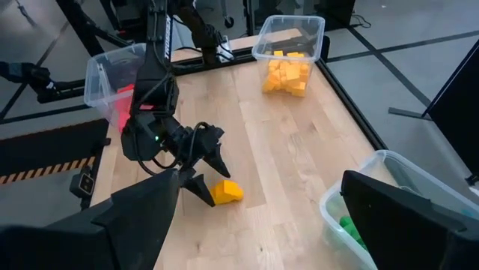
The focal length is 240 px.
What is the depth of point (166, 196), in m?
0.090
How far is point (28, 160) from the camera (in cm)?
183.4
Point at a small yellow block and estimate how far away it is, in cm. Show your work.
Location: (227, 193)
Endpoints: (224, 180), (229, 202)
Size in the image = √((229 − 224)² + (202 − 180)²) = 23 px
Actual size ≈ 5.2 cm
Distance = focal length × actual size ÷ size in the image = 240 × 5.2 ÷ 23 = 54.3 cm
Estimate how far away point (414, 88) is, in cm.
193.6
